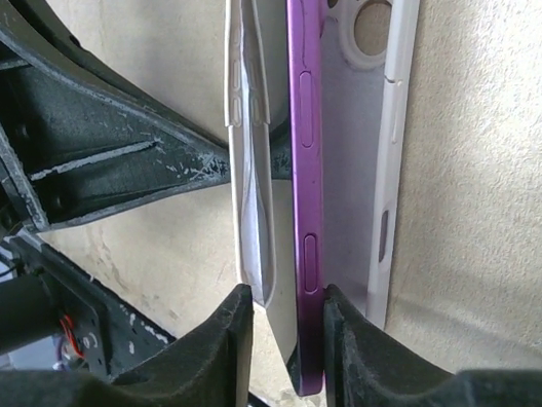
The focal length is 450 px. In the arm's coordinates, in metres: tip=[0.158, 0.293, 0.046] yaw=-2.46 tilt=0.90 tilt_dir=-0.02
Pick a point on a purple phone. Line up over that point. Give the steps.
Purple phone: at (311, 366)
Where the gripper would land: (286, 293)
Error right in the picture ~ 0.019 m
Error up in the picture ~ -0.015 m
Picture right, in the arm's axes = (cos(yaw), sin(yaw)) = (cos(-2.46), sin(-2.46)) = (-0.777, -0.630)
Picture up, in the arm's axes = (-sin(yaw), cos(yaw)) = (0.630, -0.777)
Move = error right * picture right + error up * picture up = 0.019 * (-0.777, -0.630) + (-0.015) * (0.630, -0.777) = (-0.024, 0.000) m
New position = tip + move = (0.158, 0.293) + (-0.024, 0.000) = (0.134, 0.293) m
Length of the move = sqrt((-0.024)**2 + 0.000**2) = 0.024 m
Lined up before moving (within 0.02 m)? 0.024 >= 0.02, so no
